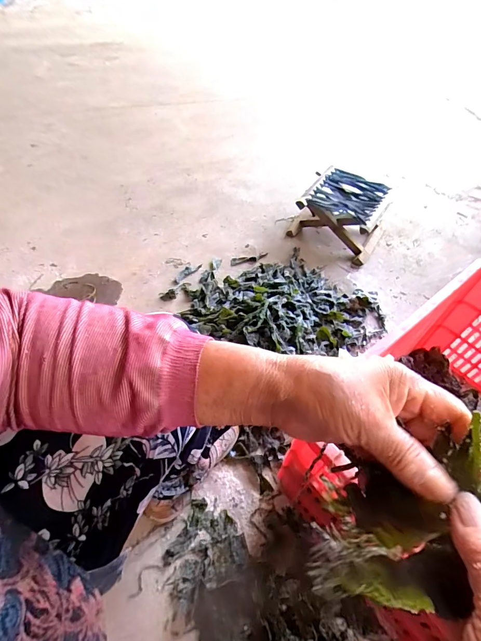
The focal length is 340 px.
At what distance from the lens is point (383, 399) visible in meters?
0.191

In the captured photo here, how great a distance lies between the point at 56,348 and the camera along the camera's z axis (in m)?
0.215

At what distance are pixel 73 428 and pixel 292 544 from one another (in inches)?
18.68

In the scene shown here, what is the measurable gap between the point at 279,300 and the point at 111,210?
66.5 centimetres

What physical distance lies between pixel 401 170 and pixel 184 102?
3.410 ft

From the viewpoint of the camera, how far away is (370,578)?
250mm

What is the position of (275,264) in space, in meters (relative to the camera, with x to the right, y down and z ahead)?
(0.101, -0.160, 0.971)

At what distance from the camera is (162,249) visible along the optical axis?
100.1 cm

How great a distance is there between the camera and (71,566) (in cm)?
26.0

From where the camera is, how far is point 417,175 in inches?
54.64

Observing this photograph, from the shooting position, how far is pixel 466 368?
772 mm

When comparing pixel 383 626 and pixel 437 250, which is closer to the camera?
pixel 383 626

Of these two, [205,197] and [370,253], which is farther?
[205,197]

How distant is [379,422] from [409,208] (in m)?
1.288

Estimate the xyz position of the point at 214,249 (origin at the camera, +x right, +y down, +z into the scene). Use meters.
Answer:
(-0.078, -0.215, 1.025)

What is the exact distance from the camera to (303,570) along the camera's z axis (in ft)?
1.705

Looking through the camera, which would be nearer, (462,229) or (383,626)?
(383,626)

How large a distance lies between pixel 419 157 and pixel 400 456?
159.2 centimetres

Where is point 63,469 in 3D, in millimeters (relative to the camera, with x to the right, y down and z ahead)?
(-145, 122, 278)

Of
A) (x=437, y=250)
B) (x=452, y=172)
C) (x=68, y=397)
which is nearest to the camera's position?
(x=68, y=397)

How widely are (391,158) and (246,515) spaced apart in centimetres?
142.5

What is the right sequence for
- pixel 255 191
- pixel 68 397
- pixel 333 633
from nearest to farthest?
pixel 68 397 < pixel 333 633 < pixel 255 191

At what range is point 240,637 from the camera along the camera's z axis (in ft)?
1.556
